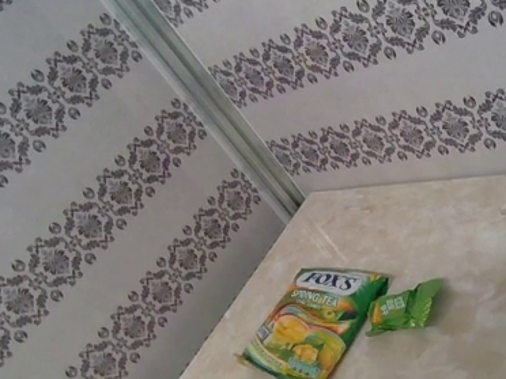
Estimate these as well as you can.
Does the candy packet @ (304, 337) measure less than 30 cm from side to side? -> yes
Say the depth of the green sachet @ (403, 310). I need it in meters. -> 0.513 m
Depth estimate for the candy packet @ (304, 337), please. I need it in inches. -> 22.2 in
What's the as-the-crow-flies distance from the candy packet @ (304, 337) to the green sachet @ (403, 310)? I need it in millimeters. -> 114 mm
